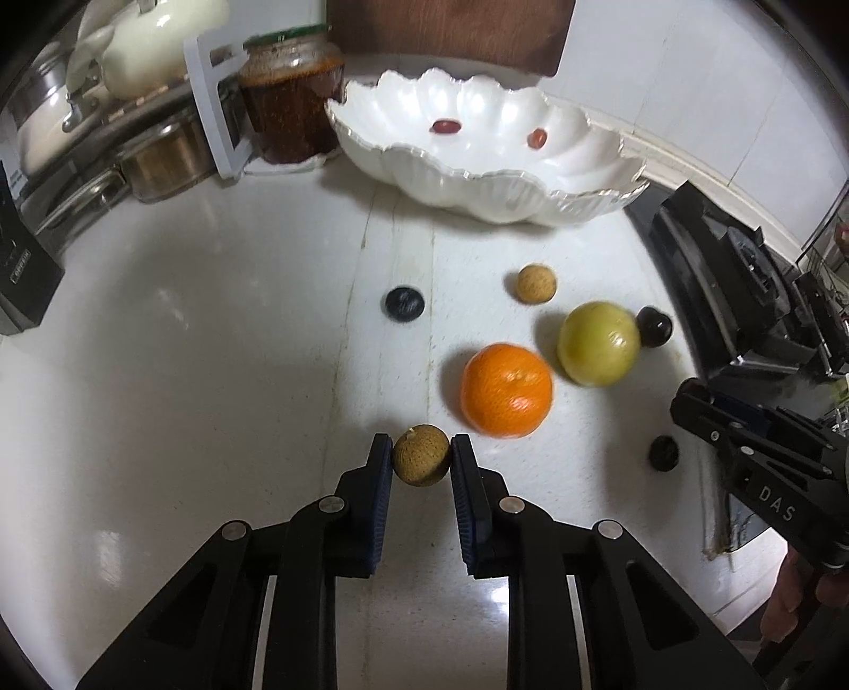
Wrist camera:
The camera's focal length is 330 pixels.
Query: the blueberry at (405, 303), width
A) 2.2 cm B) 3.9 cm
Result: A) 2.2 cm
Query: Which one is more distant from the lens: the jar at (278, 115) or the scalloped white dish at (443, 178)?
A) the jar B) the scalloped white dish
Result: A) the jar
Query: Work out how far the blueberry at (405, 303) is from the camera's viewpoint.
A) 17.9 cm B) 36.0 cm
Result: A) 17.9 cm
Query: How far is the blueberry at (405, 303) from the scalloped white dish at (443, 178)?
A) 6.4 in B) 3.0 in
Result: B) 3.0 in
